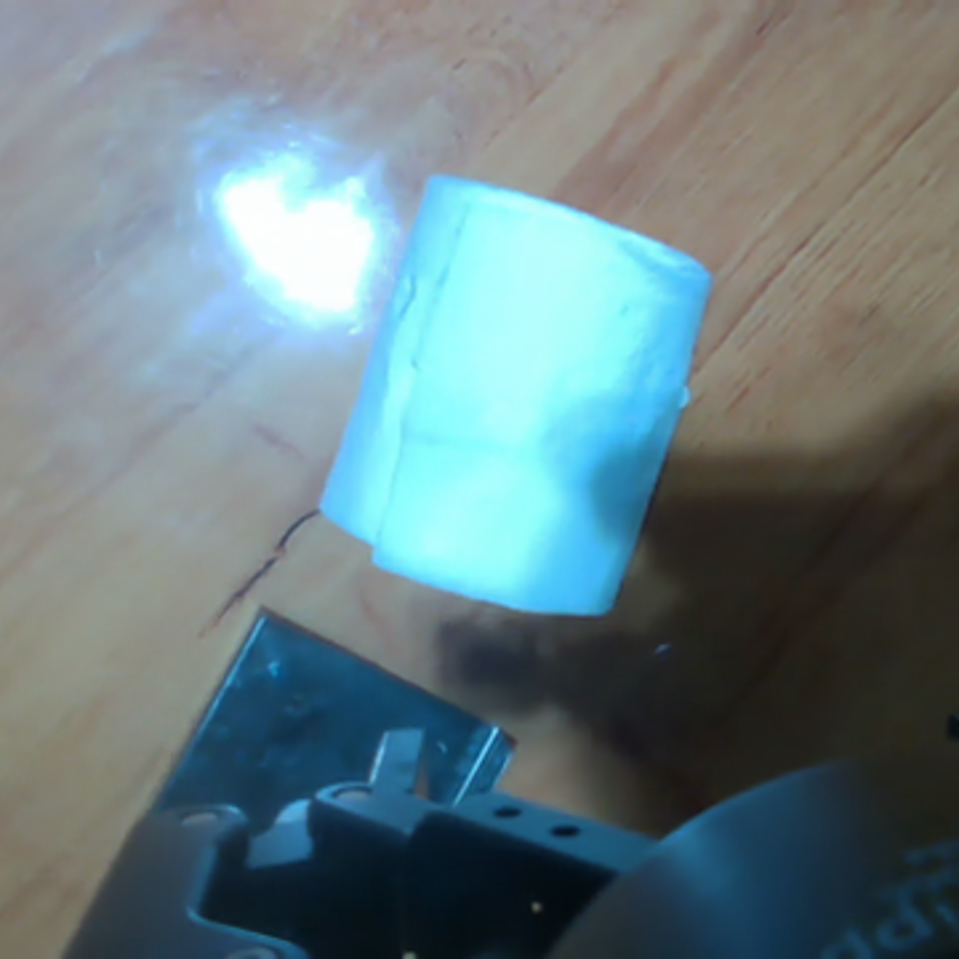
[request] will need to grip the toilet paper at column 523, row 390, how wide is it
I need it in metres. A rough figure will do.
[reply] 0.09 metres.
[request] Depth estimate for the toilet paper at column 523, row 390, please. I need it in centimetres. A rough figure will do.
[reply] 33 centimetres.
